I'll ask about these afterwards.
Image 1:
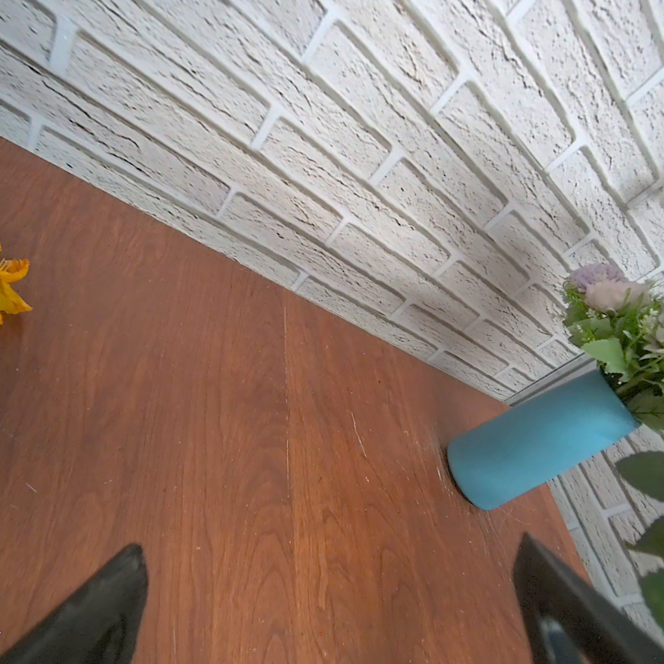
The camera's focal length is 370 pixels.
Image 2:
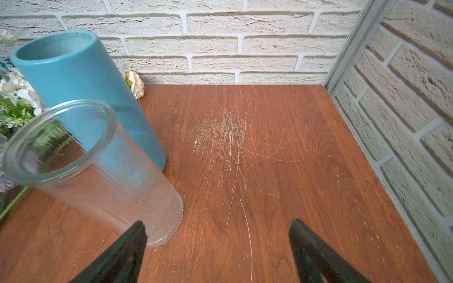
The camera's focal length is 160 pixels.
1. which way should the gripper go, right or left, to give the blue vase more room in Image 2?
right
